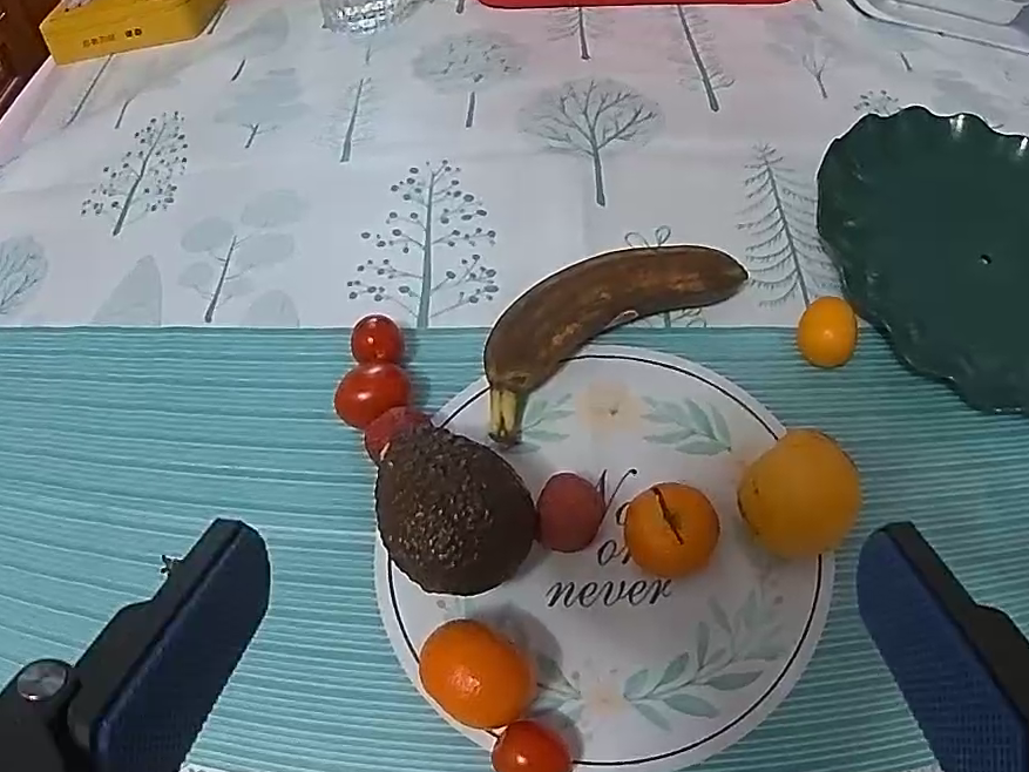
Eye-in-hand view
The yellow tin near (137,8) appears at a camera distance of 20.8 in.
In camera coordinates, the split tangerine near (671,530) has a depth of 10.7 in.
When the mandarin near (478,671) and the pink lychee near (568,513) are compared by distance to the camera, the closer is the mandarin.
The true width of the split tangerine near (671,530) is 1.6 in.
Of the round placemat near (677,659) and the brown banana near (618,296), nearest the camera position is the round placemat.
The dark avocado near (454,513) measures 2.4 in across.
